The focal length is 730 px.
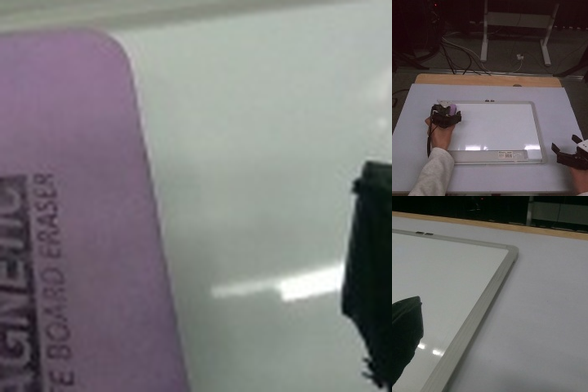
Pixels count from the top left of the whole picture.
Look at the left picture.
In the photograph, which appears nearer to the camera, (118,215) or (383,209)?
(383,209)

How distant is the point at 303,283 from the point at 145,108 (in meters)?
0.051

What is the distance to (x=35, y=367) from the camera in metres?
0.094

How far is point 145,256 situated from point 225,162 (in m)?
0.058

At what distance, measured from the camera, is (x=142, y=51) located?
17.1cm

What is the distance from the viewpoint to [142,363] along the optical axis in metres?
0.097

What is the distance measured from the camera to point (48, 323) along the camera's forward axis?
0.319 ft

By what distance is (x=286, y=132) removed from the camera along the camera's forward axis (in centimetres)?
16.6

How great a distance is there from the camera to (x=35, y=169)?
10.8cm

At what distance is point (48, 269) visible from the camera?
0.331ft

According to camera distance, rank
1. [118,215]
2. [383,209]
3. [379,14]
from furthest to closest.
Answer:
[379,14]
[118,215]
[383,209]

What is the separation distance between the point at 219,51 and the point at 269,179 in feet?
0.118

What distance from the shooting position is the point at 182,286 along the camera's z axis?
0.468 feet

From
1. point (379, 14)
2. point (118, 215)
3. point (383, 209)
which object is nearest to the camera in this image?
point (383, 209)

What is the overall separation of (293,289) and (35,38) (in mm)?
69

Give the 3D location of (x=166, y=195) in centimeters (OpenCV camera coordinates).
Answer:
(-0.7, 0.0, 15.2)

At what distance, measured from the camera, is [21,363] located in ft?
0.308

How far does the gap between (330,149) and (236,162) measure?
2.1cm

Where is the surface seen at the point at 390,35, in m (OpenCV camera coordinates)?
(0.046, -0.039, 0.186)

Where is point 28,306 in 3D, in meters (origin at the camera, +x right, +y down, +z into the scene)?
(-0.023, 0.015, 0.098)

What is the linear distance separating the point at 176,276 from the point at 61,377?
0.169 ft

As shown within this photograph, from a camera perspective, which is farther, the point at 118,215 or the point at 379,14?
the point at 379,14
